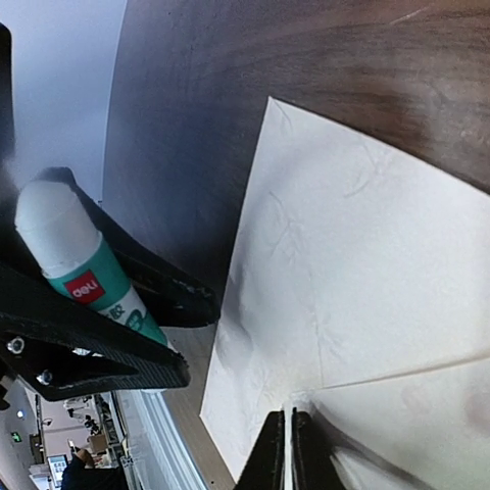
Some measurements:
### Specify the displacement of the fingertips to the white glue stick, resolved along the gripper's left-right, up-down and forward-back axes.
0.060 m left, 0.048 m up and 0.014 m forward to reach the white glue stick.

